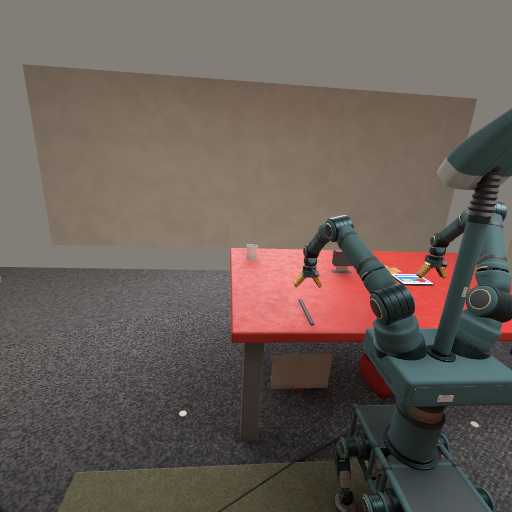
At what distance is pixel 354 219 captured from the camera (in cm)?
528.5

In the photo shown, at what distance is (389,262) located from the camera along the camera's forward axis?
2521 millimetres

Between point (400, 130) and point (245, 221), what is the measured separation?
290.8cm

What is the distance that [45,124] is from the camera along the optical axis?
14.528ft

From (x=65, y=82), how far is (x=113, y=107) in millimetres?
689

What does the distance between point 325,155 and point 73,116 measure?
385.6cm

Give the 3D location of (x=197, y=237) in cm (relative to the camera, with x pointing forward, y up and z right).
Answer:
(515.0, 31.6, -99.8)

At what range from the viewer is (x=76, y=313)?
295.6cm

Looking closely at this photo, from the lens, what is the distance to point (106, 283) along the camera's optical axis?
143.76 inches

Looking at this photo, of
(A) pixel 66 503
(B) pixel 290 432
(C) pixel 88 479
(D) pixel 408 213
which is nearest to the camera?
(A) pixel 66 503

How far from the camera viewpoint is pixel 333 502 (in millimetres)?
1419

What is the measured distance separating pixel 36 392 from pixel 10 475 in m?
0.587

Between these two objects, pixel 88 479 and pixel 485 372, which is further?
pixel 88 479

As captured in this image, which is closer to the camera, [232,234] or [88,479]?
[88,479]

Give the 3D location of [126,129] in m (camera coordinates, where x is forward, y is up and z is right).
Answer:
(4.539, 1.902, -1.947)

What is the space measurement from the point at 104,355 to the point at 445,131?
18.843 feet

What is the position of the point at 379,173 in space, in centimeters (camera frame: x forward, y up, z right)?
(506.8, 138.5, 207.3)

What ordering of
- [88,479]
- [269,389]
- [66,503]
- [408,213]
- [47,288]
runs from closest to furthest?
[66,503], [88,479], [269,389], [47,288], [408,213]

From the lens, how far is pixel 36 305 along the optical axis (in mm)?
3065

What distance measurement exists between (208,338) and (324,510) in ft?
5.051

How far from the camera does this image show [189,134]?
15.201 ft

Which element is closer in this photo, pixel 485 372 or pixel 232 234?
pixel 485 372

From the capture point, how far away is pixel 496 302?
3.207 feet
